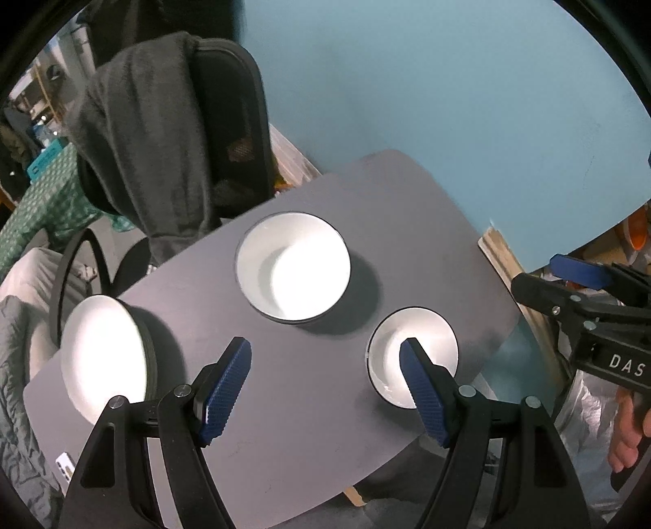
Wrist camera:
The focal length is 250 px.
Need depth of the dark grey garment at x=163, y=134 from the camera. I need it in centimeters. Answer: The camera is 28.4 cm from the dark grey garment at x=163, y=134.
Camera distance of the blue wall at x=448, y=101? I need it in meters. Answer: I'd estimate 0.276 m.
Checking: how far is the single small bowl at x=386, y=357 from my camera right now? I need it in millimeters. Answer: The camera is 250 mm from the single small bowl at x=386, y=357.
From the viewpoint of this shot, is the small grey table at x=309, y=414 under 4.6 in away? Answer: No
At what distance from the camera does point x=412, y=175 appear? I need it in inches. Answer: 15.0 in from the camera.
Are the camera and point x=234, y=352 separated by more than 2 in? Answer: Yes
